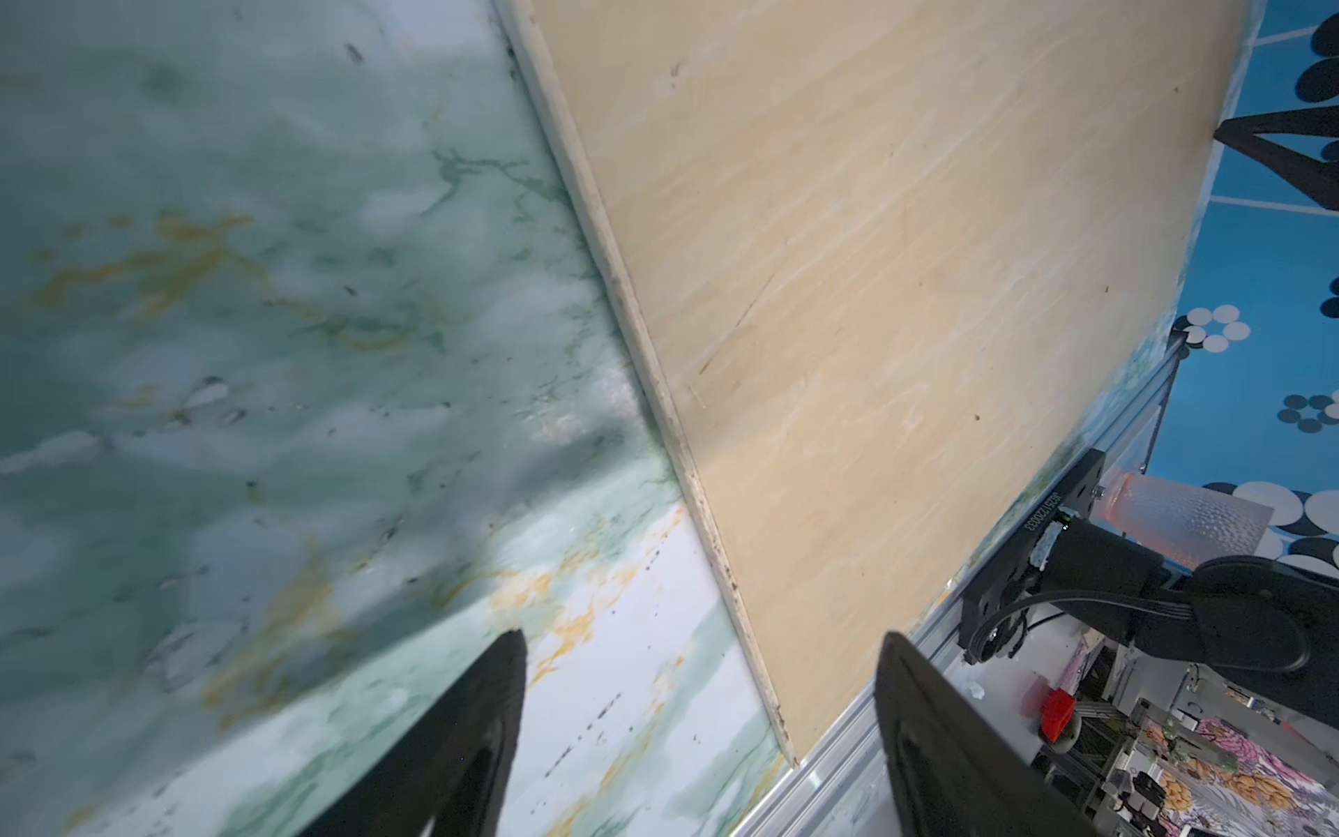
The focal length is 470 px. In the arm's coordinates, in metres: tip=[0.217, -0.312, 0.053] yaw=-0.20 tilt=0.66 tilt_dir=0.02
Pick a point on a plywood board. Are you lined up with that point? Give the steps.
Plywood board: pixel (886, 196)
Going straight down, the gripper lands at: (610, 563)
Gap right in the picture ≈ 0.094 m
Gap up in the picture ≈ 0.084 m
Picture right, in the arm's axes = (cos(yaw), sin(yaw)) = (cos(-0.20), sin(-0.20)) = (0.980, -0.199)
Picture up, in the arm's axes = (-sin(yaw), cos(yaw)) = (0.199, 0.980)
Move = gap right × picture right + gap up × picture up = 0.094 × (0.980, -0.199) + 0.084 × (0.199, 0.980) = (0.109, 0.064) m
Target = tip + move = (0.217, -0.312) + (0.109, 0.064) = (0.326, -0.248) m
Distance to move = √(0.109² + 0.064²) = 0.126 m
Lined up (within 0.02 m)? 0.126 ≥ 0.02, so no
